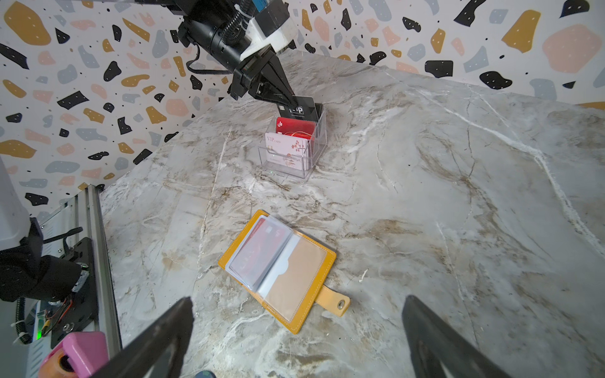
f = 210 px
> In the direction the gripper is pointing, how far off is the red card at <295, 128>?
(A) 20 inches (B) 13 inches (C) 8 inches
B
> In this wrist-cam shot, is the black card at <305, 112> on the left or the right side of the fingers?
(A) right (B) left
A
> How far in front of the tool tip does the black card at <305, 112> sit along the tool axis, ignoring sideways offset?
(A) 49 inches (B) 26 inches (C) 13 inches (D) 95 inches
C
